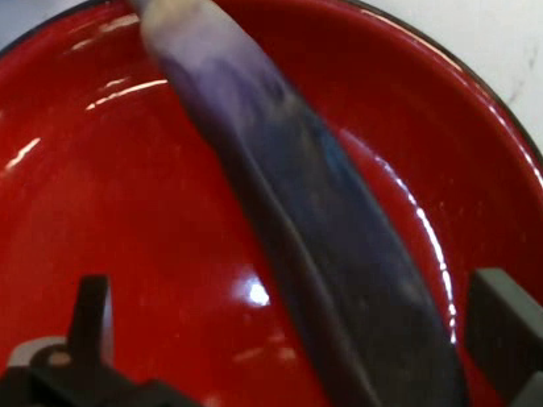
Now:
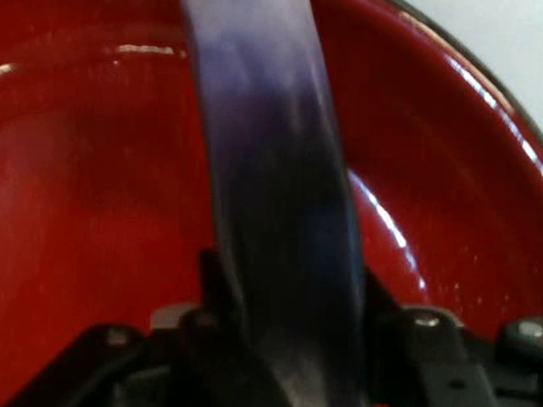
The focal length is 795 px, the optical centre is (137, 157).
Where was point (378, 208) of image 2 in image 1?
[374, 157]
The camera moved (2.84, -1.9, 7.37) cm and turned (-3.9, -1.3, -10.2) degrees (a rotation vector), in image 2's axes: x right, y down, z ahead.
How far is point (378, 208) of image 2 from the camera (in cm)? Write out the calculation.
Match in image 1: (374, 157)
Lens distortion: small
With the camera's turn undone = (374, 157) rotated by (3.9, 1.3, 10.2) degrees = (395, 147)
Shift in y = 147 − 208 = -61 px
Pixels from centre = 147 − 157 = -10 px
Depth = (focal length × move down − pixels from centre × move ahead) ÷ shift = (795 × (-1.9) − (-10) × 7.37) ÷ (-61) = (-1510.5 − (-73.7)) ÷ (-61) = -1436.8 ÷ (-61) = 23.6 cm
